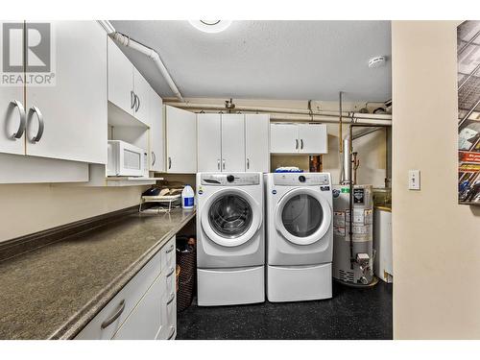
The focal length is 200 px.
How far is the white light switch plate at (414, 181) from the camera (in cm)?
100.2
